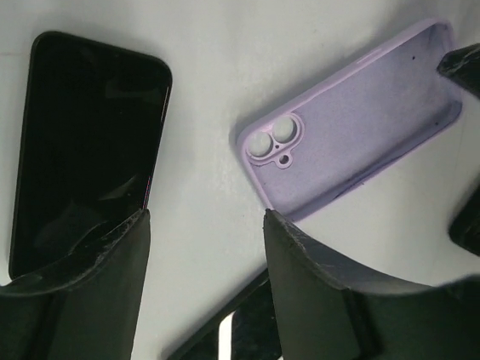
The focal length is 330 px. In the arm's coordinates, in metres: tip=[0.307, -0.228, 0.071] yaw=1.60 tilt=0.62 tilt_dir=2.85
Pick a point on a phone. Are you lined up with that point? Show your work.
Phone: pixel (97, 96)
Where the gripper would land if lowered vertically: (184, 178)
Gap right in the picture ≈ -0.046 m
Gap up in the picture ≈ 0.051 m
Picture right, in the arm's axes = (cos(yaw), sin(yaw)) = (cos(1.60), sin(1.60)) = (-0.029, 1.000)
Picture up, in the arm's axes = (-sin(yaw), cos(yaw)) = (-1.000, -0.029)
Move = gap right · picture right + gap up · picture up = -0.046 · (-0.029, 1.000) + 0.051 · (-1.000, -0.029) = (-0.050, -0.047) m
Goal = tip + move = (0.307, -0.228) + (-0.050, -0.047) = (0.257, -0.275) m
Length of the move = √((-0.050)² + (-0.047)²) = 0.069 m
Lined up (within 0.02 m)? 0.069 ≥ 0.02, so no
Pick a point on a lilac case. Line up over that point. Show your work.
Lilac case: pixel (384, 105)
Where the gripper would land if lowered vertically: (184, 178)
Gap right in the picture ≈ 0.134 m
Gap up in the picture ≈ 0.041 m
Picture right, in the arm's axes = (cos(yaw), sin(yaw)) = (cos(1.60), sin(1.60)) = (-0.029, 1.000)
Picture up, in the arm's axes = (-sin(yaw), cos(yaw)) = (-1.000, -0.029)
Move = gap right · picture right + gap up · picture up = 0.134 · (-0.029, 1.000) + 0.041 · (-1.000, -0.029) = (-0.045, 0.133) m
Goal = tip + move = (0.307, -0.228) + (-0.045, 0.133) = (0.262, -0.095) m
Length of the move = √((-0.045)² + 0.133²) = 0.140 m
Lined up to begin with (within 0.02 m)? 0.140 ≥ 0.02, so no
